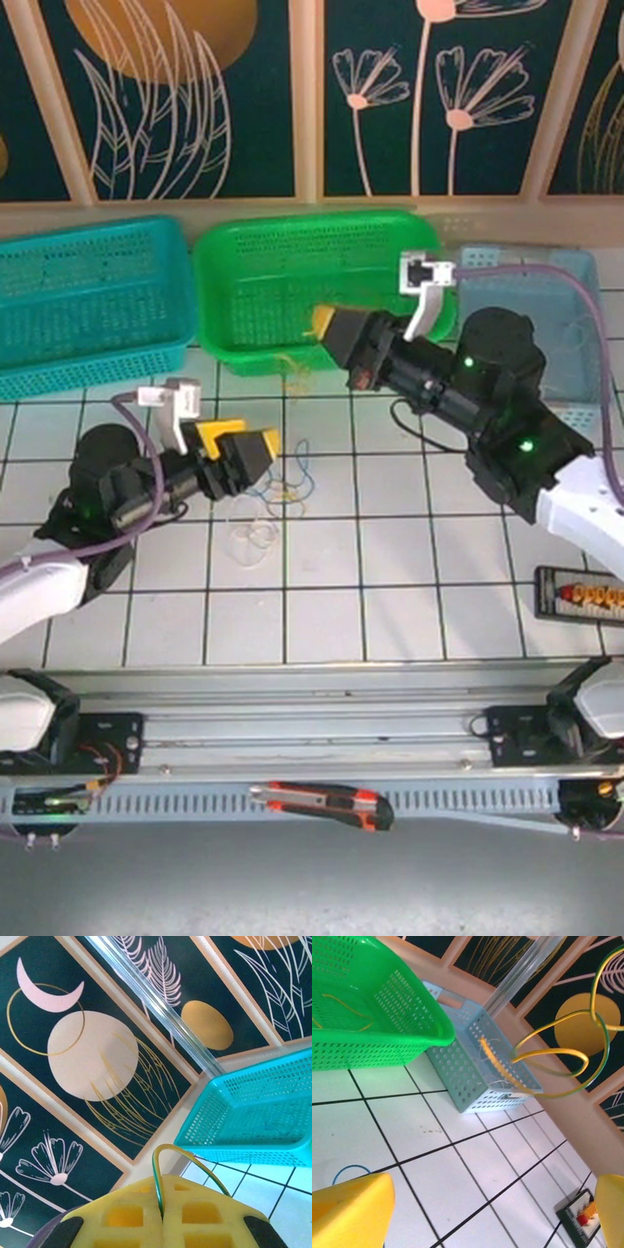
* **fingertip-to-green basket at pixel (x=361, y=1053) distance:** 28.8 centimetres
